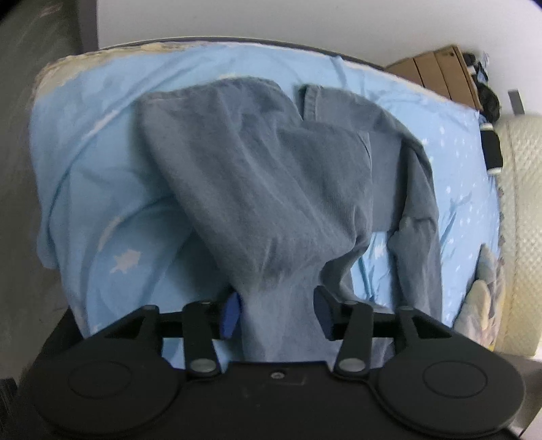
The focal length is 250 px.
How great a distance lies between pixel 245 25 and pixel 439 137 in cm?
77.1

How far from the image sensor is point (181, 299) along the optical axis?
24.4cm

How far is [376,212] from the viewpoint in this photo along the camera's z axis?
1.327 feet

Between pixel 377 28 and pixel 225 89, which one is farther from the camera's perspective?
pixel 377 28

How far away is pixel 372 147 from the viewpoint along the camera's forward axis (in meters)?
0.392

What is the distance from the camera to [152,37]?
22.90 inches

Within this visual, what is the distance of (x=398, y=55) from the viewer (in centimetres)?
106.2

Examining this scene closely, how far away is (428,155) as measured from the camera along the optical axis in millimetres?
534

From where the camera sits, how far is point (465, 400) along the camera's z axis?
0.037 m

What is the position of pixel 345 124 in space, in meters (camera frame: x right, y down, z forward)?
(0.101, -0.163, 0.346)

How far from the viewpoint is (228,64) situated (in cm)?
26.3

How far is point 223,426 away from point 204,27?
3.267 ft

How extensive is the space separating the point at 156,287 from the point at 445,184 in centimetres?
73.5

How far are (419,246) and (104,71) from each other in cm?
52.4

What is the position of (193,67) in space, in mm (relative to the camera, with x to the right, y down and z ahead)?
(-100, -196, 240)

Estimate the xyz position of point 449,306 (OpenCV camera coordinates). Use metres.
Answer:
(0.575, 0.243, 0.680)

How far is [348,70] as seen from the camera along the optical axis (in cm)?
36.7

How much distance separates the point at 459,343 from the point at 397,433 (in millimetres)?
42

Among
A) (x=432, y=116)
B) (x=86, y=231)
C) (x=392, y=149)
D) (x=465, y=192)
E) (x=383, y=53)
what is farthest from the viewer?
(x=383, y=53)

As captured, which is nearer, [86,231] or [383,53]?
[86,231]

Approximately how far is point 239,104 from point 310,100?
121 mm

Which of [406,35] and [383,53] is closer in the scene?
[406,35]

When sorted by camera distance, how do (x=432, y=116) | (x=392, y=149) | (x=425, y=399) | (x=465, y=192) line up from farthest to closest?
(x=465, y=192), (x=432, y=116), (x=392, y=149), (x=425, y=399)
